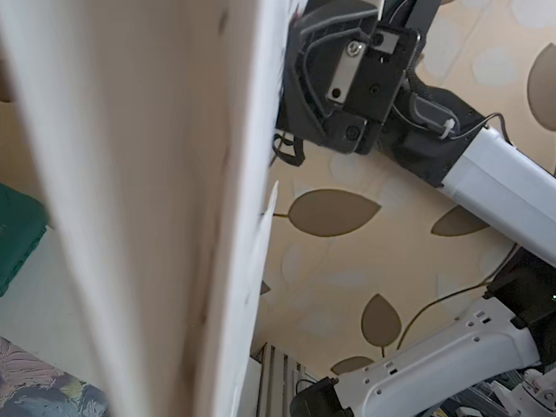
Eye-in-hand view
Between the surface at [17, 255] and the surface at [540, 122], the more distant from the lens is the surface at [540, 122].
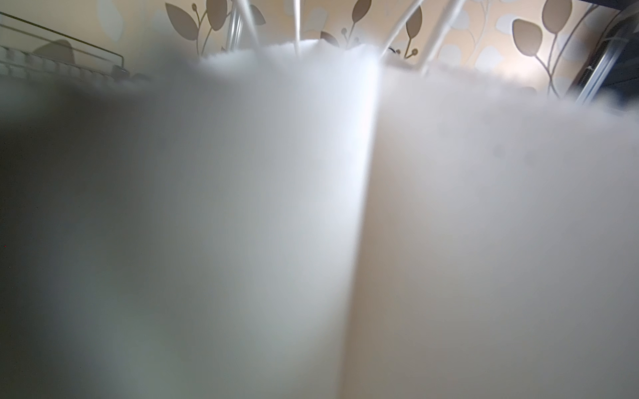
Between the surface at [309, 344] and the surface at [346, 358], the more distant from the lens is the surface at [346, 358].
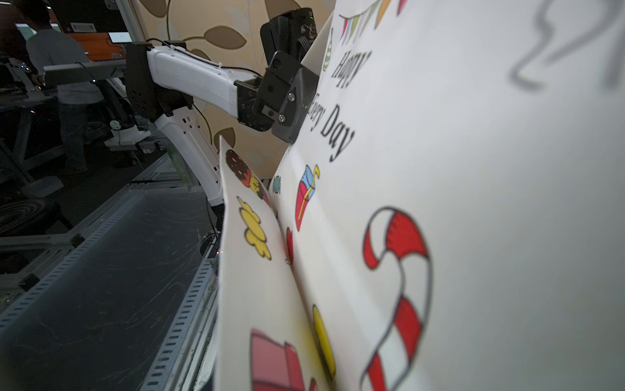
Between the surface at [78, 23] and the surface at [193, 374], the more distant from the lens is the surface at [78, 23].
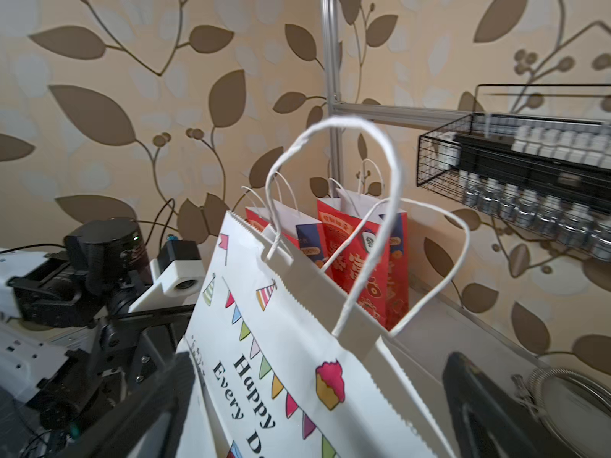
Between the surface at [330, 368] and the surface at [37, 105], the more distant from the lens is the surface at [37, 105].
